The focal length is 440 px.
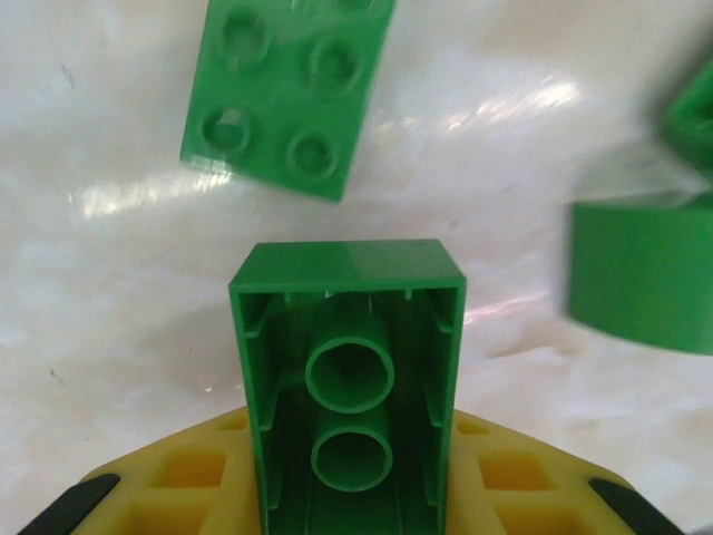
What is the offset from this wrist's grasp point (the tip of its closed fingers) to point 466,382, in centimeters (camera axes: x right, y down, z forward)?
(3.2, -0.3, 2.7)

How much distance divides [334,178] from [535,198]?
0.180 feet

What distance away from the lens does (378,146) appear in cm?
10.2

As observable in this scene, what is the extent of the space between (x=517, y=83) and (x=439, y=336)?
6.7 centimetres

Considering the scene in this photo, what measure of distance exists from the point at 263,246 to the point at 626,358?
10.8 cm

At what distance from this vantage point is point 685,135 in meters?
0.10

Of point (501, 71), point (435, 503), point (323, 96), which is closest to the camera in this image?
point (435, 503)

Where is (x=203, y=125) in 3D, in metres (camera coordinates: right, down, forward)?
(-0.027, -0.027, 0.080)

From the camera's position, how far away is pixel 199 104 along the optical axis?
0.261 feet

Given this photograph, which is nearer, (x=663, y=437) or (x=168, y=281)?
(x=168, y=281)

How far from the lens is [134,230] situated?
102 millimetres

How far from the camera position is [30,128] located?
0.309 feet

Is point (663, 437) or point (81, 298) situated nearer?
point (81, 298)

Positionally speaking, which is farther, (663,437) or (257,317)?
(663,437)

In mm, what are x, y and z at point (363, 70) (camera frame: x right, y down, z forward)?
(3, -37, 80)

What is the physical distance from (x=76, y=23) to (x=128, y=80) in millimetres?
14

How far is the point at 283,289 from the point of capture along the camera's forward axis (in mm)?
62

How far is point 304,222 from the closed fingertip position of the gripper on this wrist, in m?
0.05

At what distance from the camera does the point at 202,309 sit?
0.356 ft

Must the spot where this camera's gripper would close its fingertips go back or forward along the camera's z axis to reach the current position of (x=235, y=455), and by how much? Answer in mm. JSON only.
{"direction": "back", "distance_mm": 23}

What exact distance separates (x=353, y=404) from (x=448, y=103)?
7.1 centimetres

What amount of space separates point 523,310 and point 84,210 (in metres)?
0.11

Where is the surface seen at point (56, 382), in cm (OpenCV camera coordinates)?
(-7.4, 2.8, 11.0)

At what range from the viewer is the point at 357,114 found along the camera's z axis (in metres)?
0.08

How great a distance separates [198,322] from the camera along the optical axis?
0.11 meters

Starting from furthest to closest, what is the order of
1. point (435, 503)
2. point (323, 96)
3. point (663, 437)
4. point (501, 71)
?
point (663, 437), point (501, 71), point (323, 96), point (435, 503)

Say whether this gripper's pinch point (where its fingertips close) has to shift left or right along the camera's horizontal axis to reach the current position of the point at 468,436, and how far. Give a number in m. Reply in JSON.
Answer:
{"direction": "right", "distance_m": 0.020}
